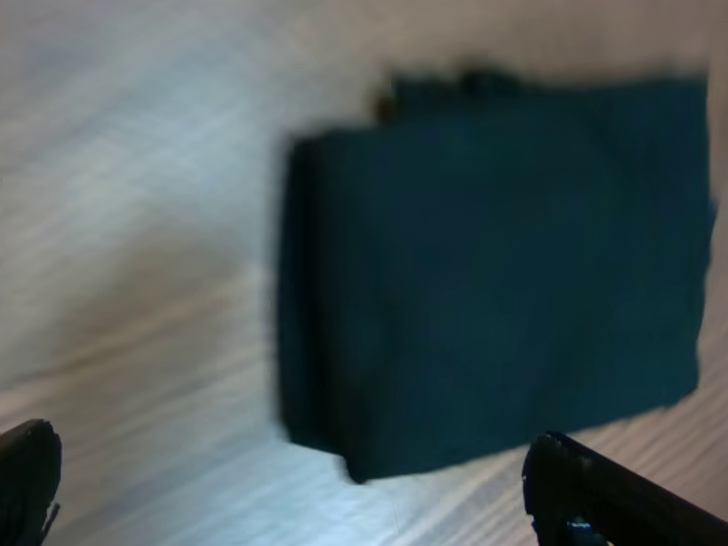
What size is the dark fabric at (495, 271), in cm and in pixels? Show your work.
Real size ≈ 19.3 cm
Edge pixels: (495, 75), (495, 451)
Apparent size = 451 - 75 = 376 px
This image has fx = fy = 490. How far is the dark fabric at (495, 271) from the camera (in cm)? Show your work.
Depth = focal length · real size / apparent size = 490 · 19.3 / 376 = 25.2 cm
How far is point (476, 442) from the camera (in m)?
0.235
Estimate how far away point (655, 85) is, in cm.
25.3
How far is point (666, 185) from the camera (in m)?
0.261
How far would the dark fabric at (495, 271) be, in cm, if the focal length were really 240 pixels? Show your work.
Depth = focal length · real size / apparent size = 240 · 19.3 / 376 = 12.3 cm
